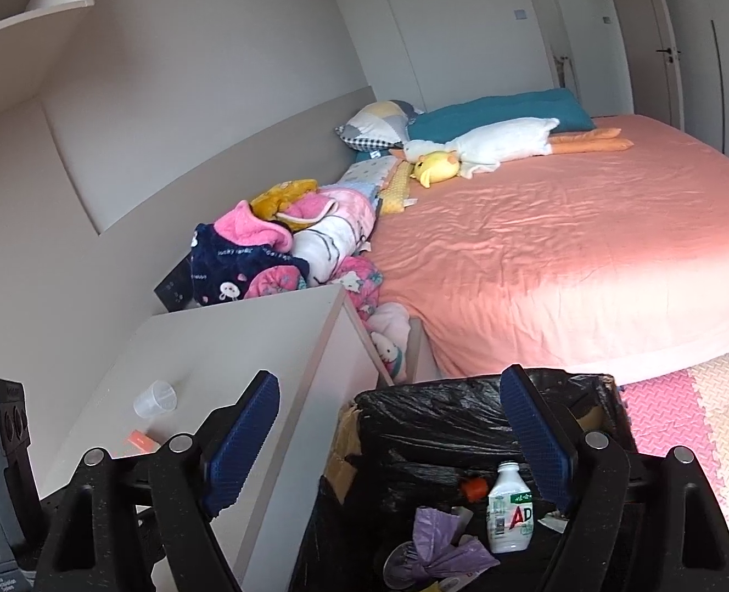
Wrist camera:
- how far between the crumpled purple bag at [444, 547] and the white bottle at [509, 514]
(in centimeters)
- The distance from the crumpled purple bag at [444, 547] to the white bottle at [509, 514] is 9.8 centimetres.
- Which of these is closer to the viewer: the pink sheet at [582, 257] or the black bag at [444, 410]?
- Of the two, the pink sheet at [582, 257] and the black bag at [444, 410], the one nearest the camera is the black bag.
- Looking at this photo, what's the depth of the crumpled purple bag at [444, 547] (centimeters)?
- From the look of it, the crumpled purple bag at [444, 547] is 34.2 centimetres from the camera.
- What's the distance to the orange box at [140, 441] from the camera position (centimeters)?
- The z-distance from the camera to the orange box at [140, 441] is 31.3 centimetres.
